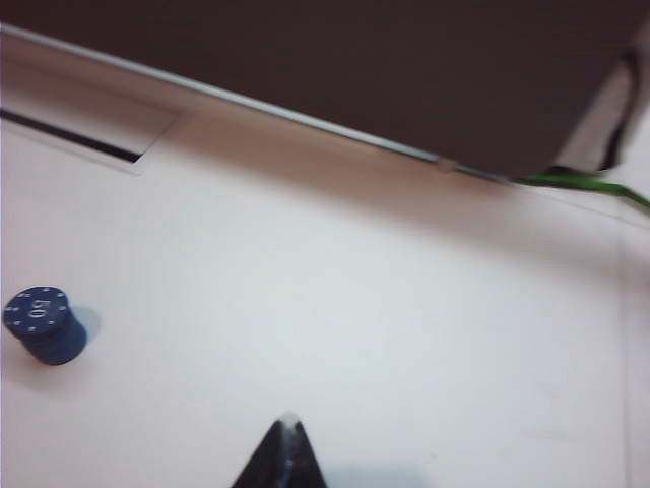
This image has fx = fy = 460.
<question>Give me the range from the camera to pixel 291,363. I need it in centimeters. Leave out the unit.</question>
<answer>38</answer>
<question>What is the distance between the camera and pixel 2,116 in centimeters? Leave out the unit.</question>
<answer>54</answer>
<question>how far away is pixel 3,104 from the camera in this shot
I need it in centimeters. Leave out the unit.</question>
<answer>55</answer>
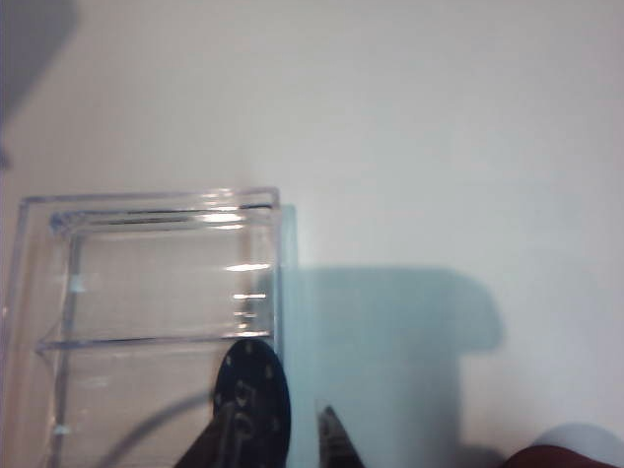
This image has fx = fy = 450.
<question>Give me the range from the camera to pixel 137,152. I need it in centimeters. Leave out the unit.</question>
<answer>16</answer>
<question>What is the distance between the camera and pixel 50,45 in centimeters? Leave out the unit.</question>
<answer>18</answer>
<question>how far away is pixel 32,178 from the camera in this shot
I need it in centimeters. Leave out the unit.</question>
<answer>16</answer>
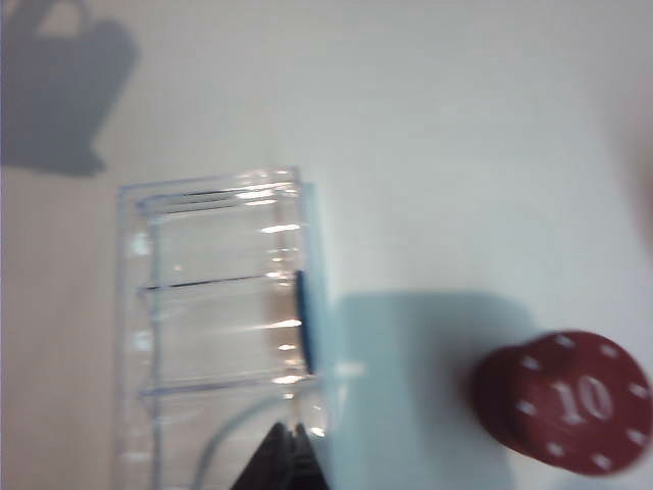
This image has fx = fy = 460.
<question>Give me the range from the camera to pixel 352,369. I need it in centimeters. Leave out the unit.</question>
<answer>19</answer>
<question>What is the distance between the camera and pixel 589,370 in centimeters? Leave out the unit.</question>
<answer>13</answer>
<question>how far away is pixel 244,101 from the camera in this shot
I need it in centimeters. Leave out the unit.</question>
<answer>23</answer>
